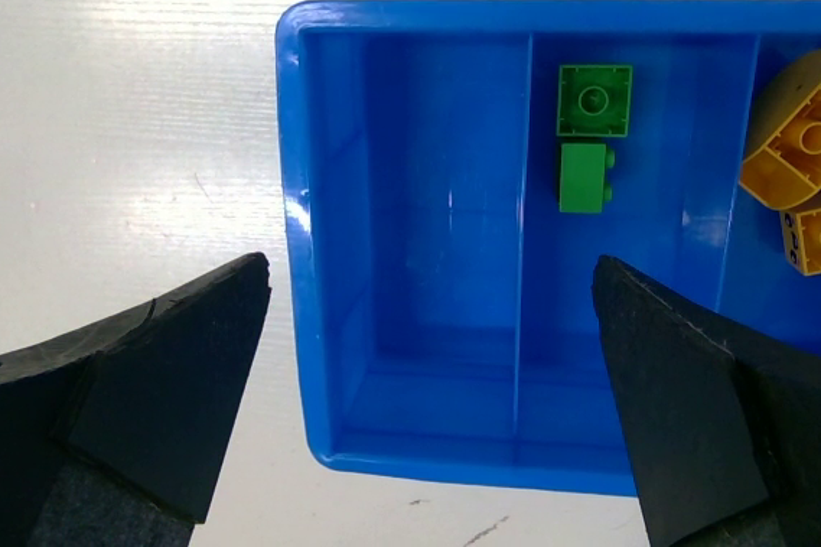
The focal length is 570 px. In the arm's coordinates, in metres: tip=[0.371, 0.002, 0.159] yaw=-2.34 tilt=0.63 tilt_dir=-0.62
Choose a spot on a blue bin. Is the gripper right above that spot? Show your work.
Blue bin: at (448, 348)
Spot straight below the gripper: (473, 161)
Error right in the picture ≈ -0.013 m
Error up in the picture ≈ -0.107 m
Picture right, in the arm's axes = (cos(yaw), sin(yaw)) = (cos(-2.34), sin(-2.34)) = (-0.696, -0.718)
Picture up, in the arm's axes = (-sin(yaw), cos(yaw)) = (0.718, -0.696)
Move = error right × picture right + error up × picture up = -0.013 × (-0.696, -0.718) + (-0.107) × (0.718, -0.696) = (-0.068, 0.084) m
New position = tip + move = (0.371, 0.002) + (-0.068, 0.084) = (0.303, 0.086) m
Length of the move = √((-0.068)² + 0.084²) = 0.108 m
Lined up (within 0.02 m)? 0.108 ≥ 0.02, so no
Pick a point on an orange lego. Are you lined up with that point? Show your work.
Orange lego: at (817, 113)
Spot straight below the gripper: (473, 161)
Error right in the picture ≈ 0.145 m
Error up in the picture ≈ 0.029 m
Picture right, in the arm's axes = (cos(yaw), sin(yaw)) = (cos(-2.34), sin(-2.34)) = (-0.696, -0.718)
Picture up, in the arm's axes = (-sin(yaw), cos(yaw)) = (0.718, -0.696)
Move = error right × picture right + error up × picture up = 0.145 × (-0.696, -0.718) + 0.029 × (0.718, -0.696) = (-0.080, -0.124) m
New position = tip + move = (0.371, 0.002) + (-0.080, -0.124) = (0.291, -0.122) m
Length of the move = √((-0.080)² + (-0.124)²) = 0.148 m
Lined up (within 0.02 m)? 0.148 ≥ 0.02, so no
